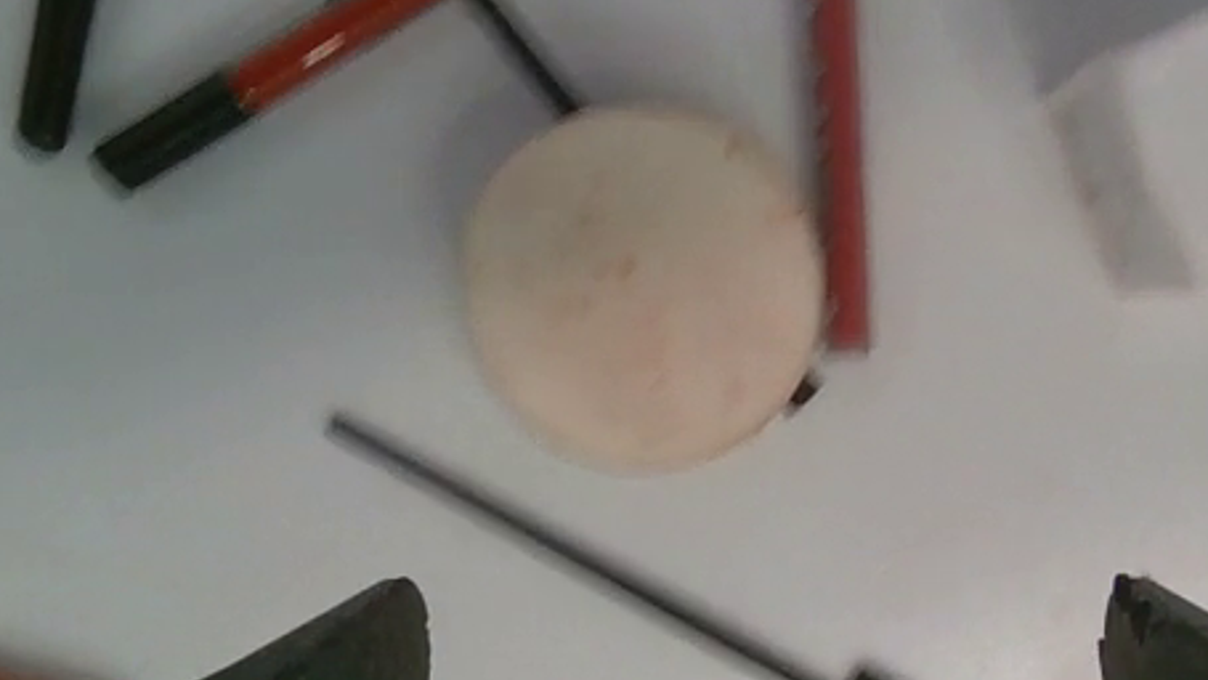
To keep the red lip tube in view, which half of the photo should you cover, the right or left?
[A] right
[B] left
Answer: [B] left
If this photo were rotated 180 degrees, would the red lip tube end up left of centre?
[A] yes
[B] no
Answer: [A] yes
Sliding a ruler held flat across the picture from its bottom edge upward, which of the round tan compact or the red lip tube does the ruler reach first?
[A] the round tan compact
[B] the red lip tube
Answer: [A] the round tan compact
